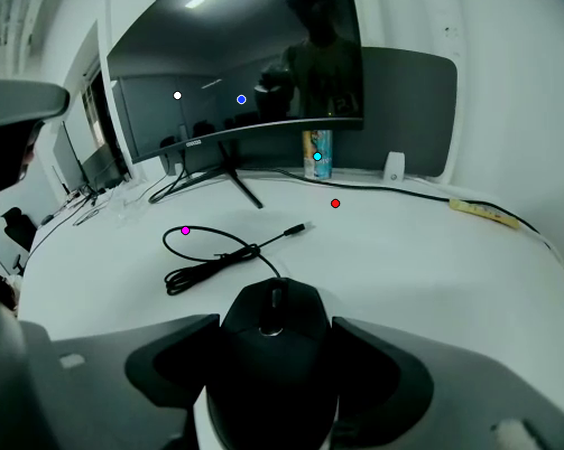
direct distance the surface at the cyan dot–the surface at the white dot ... 301 mm
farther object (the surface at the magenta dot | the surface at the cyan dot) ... The surface at the cyan dot
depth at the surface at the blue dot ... 234 mm
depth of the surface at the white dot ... 256 mm
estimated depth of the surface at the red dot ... 254 mm
